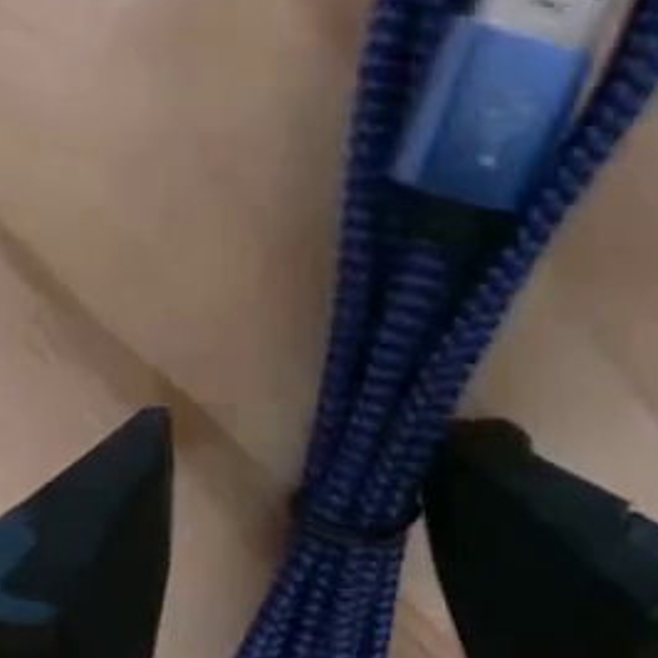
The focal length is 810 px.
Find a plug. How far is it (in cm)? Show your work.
Position in the image: (510, 70)
Endpoints: (455, 23), (584, 75)
Size in the image = sqrt((584 - 455)^2 + (75 - 23)^2) = 139 px
Actual size: about 1.3 cm
Depth = focal length * actual size / size in the image = 810 * 1.3 / 139 = 7.6 cm
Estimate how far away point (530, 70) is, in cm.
7.3
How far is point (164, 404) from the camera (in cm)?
11.0
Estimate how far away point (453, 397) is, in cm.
8.9
